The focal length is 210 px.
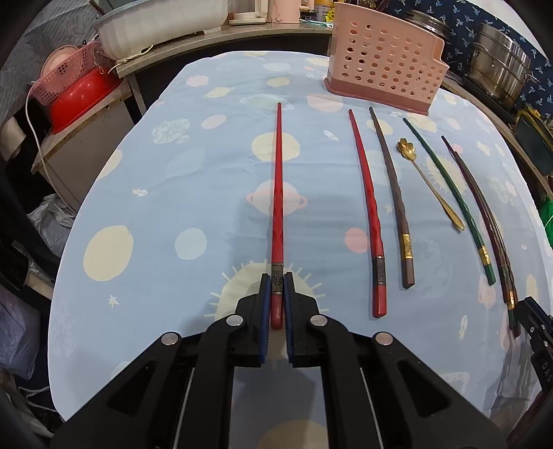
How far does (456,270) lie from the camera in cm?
12.7

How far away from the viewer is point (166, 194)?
165 mm

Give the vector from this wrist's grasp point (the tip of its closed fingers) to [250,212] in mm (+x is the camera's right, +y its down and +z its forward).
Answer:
(-19, -43, 25)

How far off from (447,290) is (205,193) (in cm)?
21.0

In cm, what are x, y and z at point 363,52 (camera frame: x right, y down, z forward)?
(11.7, -23.3, 19.9)

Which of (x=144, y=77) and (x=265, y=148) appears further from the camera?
(x=144, y=77)

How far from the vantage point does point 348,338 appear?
61 millimetres

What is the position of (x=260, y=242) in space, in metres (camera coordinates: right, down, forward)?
(-0.011, 0.012, 0.143)

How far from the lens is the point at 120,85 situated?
41.1cm

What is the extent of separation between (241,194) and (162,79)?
1.673ft

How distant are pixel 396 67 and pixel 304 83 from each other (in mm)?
143

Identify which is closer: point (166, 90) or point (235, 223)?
point (235, 223)

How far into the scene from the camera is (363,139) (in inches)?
8.09

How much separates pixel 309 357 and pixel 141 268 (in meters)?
0.13

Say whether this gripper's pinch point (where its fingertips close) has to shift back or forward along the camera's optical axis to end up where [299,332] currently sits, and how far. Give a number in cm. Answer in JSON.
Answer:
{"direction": "back", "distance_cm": 6.0}

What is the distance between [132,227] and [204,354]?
141 mm

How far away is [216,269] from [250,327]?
6.6 cm

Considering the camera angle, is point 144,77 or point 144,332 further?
point 144,77

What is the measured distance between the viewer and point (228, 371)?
5.0 cm

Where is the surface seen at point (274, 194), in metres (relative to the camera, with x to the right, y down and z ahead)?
(-0.002, -0.023, 0.163)

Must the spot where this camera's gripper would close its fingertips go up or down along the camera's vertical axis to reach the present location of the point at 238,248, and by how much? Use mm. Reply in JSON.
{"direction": "up", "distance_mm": 19}

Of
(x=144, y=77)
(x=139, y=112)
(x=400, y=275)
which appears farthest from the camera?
(x=139, y=112)

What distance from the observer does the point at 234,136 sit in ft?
0.67

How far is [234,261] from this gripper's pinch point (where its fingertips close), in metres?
0.03

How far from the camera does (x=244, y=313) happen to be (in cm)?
8.4

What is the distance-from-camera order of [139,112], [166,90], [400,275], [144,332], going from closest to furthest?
[144,332] < [400,275] < [166,90] < [139,112]

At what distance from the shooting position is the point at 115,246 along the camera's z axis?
138 mm
